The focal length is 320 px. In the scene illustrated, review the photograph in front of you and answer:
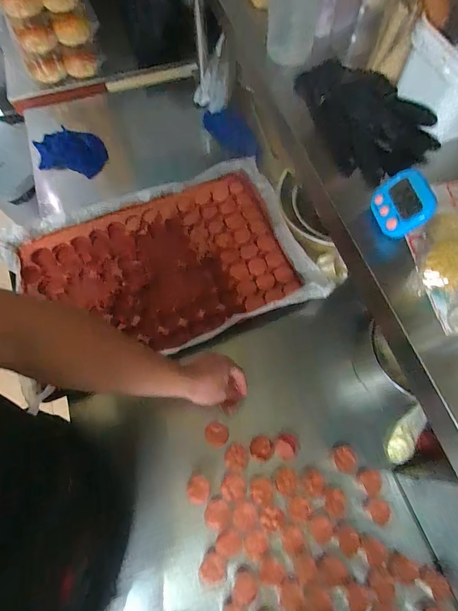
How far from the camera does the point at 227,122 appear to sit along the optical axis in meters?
0.889

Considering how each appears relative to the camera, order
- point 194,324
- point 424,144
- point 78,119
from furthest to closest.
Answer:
point 78,119 > point 194,324 > point 424,144

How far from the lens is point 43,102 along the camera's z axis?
0.971m

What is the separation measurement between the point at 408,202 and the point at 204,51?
0.784m

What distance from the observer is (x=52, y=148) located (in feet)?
2.873

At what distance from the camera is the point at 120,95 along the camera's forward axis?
1.018 meters

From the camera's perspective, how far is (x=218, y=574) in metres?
0.500

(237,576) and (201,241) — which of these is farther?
(201,241)

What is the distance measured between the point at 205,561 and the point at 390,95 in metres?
0.770

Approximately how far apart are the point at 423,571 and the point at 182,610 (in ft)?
1.312

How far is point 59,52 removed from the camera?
2.992 ft

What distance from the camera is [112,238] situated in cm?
77.3

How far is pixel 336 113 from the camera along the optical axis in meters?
0.520

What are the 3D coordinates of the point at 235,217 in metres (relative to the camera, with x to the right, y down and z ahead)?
(0.016, -0.207, 0.775)

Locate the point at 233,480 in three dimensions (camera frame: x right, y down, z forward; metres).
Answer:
(0.008, 0.311, 0.560)

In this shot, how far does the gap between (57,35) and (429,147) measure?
0.973 m

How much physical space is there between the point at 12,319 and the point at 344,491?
57.5 centimetres

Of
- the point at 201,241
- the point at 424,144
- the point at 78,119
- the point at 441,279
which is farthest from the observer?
the point at 78,119

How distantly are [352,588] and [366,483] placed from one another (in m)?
0.159

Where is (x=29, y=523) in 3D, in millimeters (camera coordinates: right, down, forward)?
(-271, 297, 431)

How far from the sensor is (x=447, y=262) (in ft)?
1.162

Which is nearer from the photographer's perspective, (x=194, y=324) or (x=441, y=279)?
(x=441, y=279)

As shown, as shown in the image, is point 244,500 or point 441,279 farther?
point 244,500
